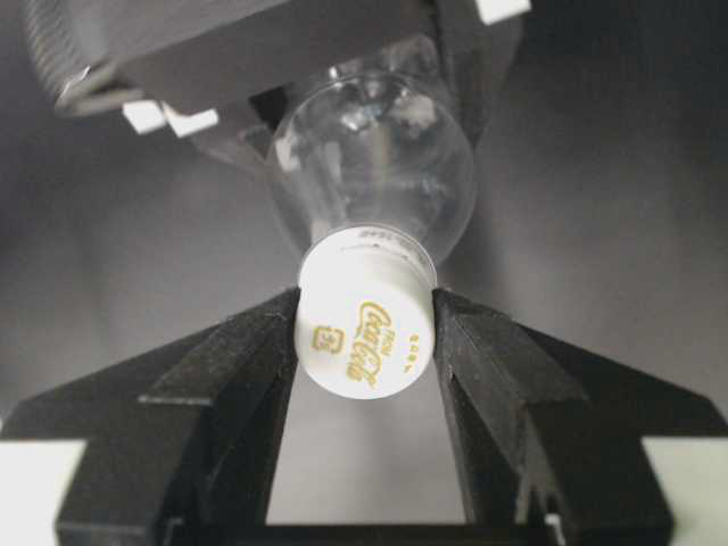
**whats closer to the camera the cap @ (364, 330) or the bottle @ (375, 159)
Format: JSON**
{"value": "cap"}

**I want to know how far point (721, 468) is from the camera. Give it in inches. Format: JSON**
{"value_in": 3.1}

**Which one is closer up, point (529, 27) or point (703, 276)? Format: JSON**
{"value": "point (529, 27)"}

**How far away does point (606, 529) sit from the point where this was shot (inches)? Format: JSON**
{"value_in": 3.1}

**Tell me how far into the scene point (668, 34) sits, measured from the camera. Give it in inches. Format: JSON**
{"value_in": 11.7}

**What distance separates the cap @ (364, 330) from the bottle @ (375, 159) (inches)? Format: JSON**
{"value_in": 2.9}

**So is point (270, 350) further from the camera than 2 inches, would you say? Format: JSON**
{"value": true}

